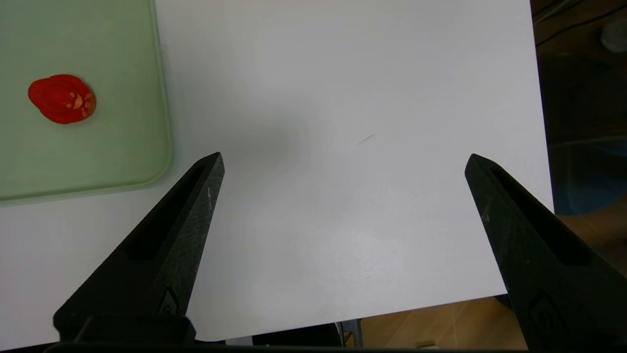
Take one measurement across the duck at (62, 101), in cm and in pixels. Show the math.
Physical span ≈ 4.6 cm
Edge pixels: (55, 75), (68, 123)
Span in pixels = √((68 - 55)² + (123 - 75)²) = 50 px
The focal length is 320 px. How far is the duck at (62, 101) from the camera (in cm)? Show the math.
Distance = focal length × physical span / span in pixels = 320 × 4.6 / 50 = 29.4 cm
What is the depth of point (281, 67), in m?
0.333
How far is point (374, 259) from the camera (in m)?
0.341
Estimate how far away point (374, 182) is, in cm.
34.1
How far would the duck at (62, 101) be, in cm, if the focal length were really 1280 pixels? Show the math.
Distance = focal length × physical span / span in pixels = 1280 × 4.6 / 50 = 117.8 cm
